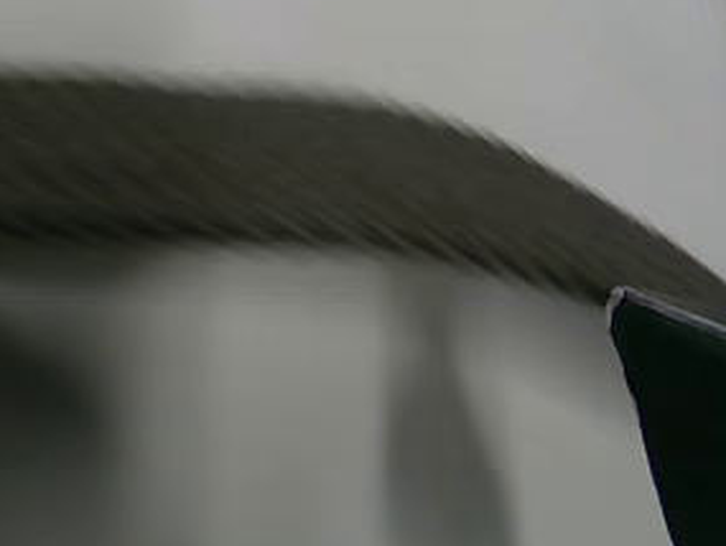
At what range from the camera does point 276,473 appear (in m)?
0.118

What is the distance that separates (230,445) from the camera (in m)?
0.116

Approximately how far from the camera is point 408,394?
132 mm

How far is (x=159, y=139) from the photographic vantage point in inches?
4.70

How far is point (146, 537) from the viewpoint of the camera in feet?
0.347

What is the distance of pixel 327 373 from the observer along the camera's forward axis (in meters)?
0.127

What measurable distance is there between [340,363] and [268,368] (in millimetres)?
10

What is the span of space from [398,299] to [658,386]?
44mm

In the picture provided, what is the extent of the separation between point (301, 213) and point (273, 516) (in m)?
0.037

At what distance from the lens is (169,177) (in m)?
0.115

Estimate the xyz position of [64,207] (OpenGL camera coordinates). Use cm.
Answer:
(-3.2, 0.7, -10.5)

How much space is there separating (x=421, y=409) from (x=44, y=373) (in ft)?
0.164

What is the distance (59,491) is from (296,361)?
0.035m

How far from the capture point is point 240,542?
0.112m

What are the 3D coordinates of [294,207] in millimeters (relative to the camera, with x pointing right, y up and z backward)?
(-9, 8, -127)

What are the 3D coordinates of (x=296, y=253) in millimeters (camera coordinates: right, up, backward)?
(-9, 2, -127)

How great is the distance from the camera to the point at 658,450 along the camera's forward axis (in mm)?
98

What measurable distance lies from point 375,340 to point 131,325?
0.034 metres
